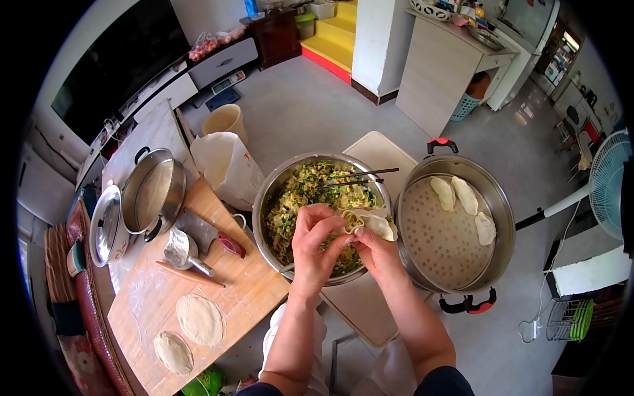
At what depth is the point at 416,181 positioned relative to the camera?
518 millimetres

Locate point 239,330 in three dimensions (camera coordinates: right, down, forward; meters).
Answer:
(-0.237, 0.328, 0.431)

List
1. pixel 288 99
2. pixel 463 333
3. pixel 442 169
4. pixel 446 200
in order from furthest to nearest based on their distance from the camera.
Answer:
pixel 288 99
pixel 463 333
pixel 442 169
pixel 446 200

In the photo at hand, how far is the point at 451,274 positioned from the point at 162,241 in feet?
2.940

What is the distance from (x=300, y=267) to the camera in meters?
0.293

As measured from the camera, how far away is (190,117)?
1390 millimetres

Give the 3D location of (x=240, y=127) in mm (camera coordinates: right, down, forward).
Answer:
(-505, -457, 1029)

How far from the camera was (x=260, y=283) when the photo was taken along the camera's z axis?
0.477 metres

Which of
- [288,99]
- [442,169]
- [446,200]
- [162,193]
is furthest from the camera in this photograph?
[288,99]

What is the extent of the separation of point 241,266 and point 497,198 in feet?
2.362

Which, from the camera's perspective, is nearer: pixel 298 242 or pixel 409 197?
pixel 298 242

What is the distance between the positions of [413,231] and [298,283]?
0.317m

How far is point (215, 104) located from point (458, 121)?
196.9 centimetres

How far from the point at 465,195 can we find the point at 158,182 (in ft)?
3.531

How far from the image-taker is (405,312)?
30.7 centimetres

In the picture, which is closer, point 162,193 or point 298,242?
point 298,242

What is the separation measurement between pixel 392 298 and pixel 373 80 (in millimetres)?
1310

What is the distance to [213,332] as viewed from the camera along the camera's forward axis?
1.395ft

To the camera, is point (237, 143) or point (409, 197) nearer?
point (409, 197)

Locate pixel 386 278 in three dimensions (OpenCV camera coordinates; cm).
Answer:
(10.2, 12.5, 32.9)

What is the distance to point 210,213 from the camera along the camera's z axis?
554 millimetres

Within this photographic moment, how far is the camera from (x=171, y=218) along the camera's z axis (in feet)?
1.768

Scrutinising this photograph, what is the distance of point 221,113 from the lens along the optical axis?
3.157 feet
